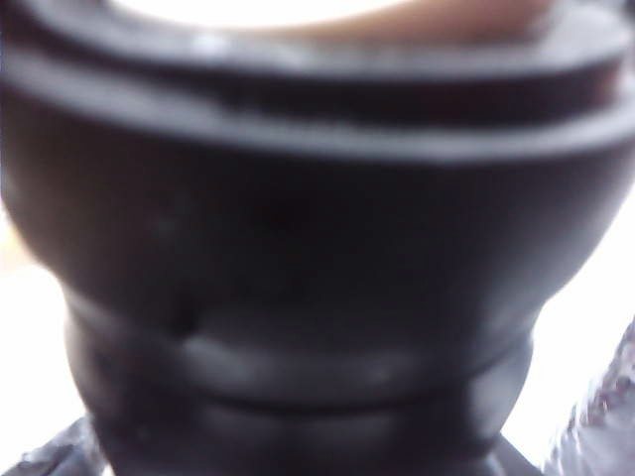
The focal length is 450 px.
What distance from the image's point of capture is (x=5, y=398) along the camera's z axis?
0.210 metres

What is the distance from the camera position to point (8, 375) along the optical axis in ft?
0.731
